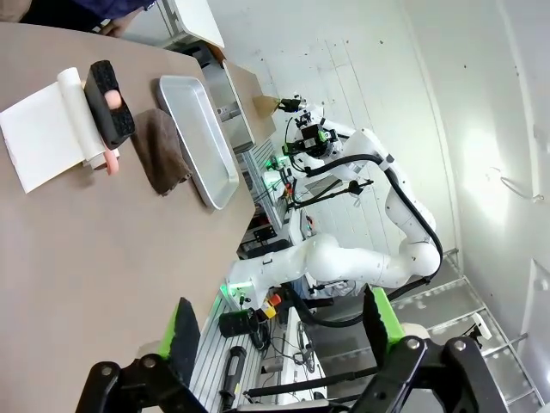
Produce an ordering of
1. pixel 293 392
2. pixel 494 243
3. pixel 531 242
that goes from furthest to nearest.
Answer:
pixel 494 243, pixel 531 242, pixel 293 392

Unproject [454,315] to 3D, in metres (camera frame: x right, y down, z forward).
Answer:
(2.070, 1.118, 3.211)

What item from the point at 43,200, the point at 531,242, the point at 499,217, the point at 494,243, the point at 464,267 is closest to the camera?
the point at 43,200

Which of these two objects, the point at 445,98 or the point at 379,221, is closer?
the point at 445,98

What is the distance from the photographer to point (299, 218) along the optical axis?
8.715ft

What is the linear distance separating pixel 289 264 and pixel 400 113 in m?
3.280

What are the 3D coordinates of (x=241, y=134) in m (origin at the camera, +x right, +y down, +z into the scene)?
(-0.477, -1.028, 3.532)

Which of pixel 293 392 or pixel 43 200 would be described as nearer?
pixel 43 200

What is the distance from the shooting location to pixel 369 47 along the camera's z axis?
10.935ft

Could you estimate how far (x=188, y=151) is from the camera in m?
0.739

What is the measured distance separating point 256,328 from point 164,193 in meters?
0.572

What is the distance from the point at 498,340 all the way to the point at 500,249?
99.5 cm

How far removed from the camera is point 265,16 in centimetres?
340.2

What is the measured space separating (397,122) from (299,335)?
317.0 centimetres

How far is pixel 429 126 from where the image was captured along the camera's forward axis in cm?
351.0

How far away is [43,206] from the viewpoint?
0.289 m

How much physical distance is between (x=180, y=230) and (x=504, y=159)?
2.730 meters

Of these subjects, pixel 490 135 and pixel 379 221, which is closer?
pixel 490 135

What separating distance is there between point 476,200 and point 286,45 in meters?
2.966

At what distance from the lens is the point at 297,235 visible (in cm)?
245.0

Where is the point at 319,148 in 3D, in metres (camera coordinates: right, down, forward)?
(0.104, -0.204, 0.837)

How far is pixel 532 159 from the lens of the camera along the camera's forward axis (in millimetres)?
1698

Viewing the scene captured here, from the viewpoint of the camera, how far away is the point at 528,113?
1580 millimetres
